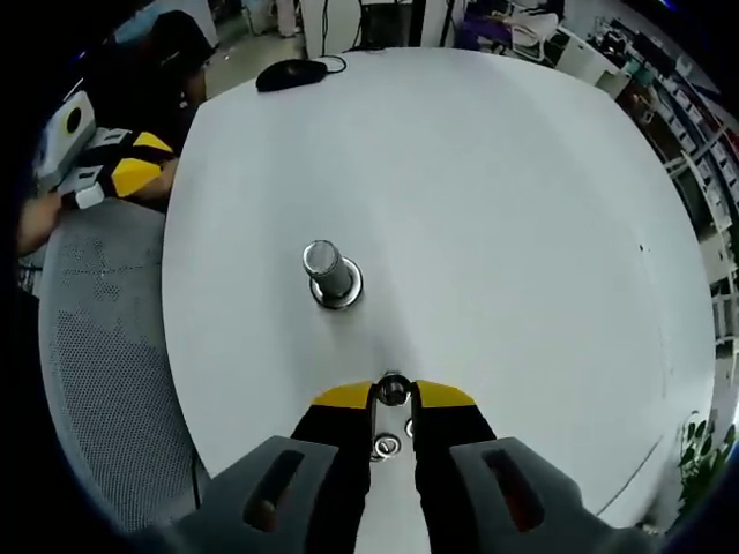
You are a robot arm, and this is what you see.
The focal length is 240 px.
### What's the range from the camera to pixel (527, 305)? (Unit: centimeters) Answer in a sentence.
The estimated depth of pixel (527, 305) from the camera is 17.7 cm.

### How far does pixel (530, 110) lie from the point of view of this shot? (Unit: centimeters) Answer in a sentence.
Pixel (530, 110) has a depth from the camera of 25.8 cm.

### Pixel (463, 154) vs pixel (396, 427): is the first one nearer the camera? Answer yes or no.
No.

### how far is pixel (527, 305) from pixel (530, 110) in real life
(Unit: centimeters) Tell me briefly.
Straight-line distance, pixel (530, 110) to pixel (527, 305): 30.9 cm.

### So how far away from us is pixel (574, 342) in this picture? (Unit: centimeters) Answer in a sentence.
The photo places pixel (574, 342) at a depth of 16.7 cm.

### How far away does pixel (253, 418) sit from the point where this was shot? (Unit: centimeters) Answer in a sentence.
Seen from the camera, pixel (253, 418) lies at a depth of 14.9 cm.

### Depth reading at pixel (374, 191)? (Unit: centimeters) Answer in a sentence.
From where the picture was taken, pixel (374, 191) is about 20.3 cm away.

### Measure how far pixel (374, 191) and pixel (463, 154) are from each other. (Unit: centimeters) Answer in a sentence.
The vector from pixel (374, 191) to pixel (463, 154) has a length of 10.5 cm.

